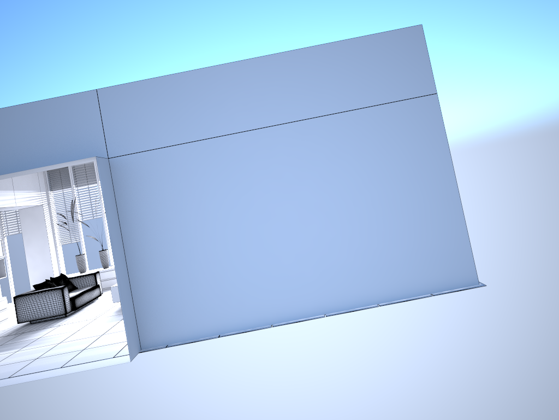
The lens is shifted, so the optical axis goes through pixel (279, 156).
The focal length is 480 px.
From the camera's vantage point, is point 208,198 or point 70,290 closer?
point 208,198

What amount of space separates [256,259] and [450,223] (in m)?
2.25

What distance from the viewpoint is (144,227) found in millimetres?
5555

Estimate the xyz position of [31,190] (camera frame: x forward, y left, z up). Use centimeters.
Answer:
(1118, 577, -79)

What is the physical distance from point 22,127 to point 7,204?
17.8 ft

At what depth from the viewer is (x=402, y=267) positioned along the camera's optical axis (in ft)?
17.9

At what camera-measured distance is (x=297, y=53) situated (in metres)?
5.65

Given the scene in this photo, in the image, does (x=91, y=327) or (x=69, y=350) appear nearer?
(x=69, y=350)

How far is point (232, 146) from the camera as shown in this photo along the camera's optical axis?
5594 millimetres

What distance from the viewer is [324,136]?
5576 millimetres

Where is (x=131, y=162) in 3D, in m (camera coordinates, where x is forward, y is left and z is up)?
(5.61, 1.73, -0.07)

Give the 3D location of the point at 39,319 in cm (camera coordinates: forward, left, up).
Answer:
(838, 419, -284)

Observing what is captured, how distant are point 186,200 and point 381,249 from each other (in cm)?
231

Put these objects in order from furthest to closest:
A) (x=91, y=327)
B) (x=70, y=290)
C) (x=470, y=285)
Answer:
(x=70, y=290) → (x=91, y=327) → (x=470, y=285)

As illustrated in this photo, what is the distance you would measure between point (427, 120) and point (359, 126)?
2.59ft

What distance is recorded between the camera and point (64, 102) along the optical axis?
18.6ft

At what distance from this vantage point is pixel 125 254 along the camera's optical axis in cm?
554

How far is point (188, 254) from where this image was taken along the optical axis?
5.52m

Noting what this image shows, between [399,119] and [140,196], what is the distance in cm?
314

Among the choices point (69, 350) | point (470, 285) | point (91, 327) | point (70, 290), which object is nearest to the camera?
point (470, 285)

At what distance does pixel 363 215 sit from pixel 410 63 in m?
1.85

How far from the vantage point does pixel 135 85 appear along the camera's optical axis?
567cm
